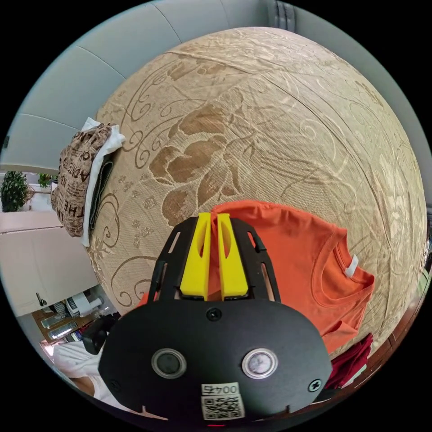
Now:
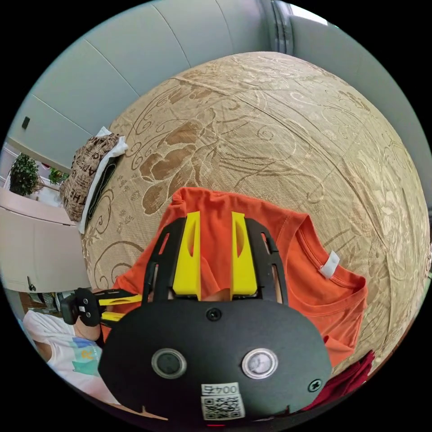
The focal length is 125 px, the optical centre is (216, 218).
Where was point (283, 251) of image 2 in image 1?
[322, 261]
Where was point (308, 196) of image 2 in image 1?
[345, 207]
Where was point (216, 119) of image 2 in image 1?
[246, 102]
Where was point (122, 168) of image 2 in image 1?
[122, 166]
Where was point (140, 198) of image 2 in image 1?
[157, 206]
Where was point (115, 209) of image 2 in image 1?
[125, 220]
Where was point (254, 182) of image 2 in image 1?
[300, 191]
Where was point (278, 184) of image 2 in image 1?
[322, 194]
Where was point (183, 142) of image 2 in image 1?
[207, 132]
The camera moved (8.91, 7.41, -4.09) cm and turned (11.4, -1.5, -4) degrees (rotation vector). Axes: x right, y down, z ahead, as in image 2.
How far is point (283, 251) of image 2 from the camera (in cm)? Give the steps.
In image 1: (322, 261)
Lens distortion: too large to triangulate
Depth ≈ 20.0 cm
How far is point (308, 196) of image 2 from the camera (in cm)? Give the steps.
In image 1: (345, 207)
Lens distortion: too large to triangulate
Depth ≈ 21.2 cm
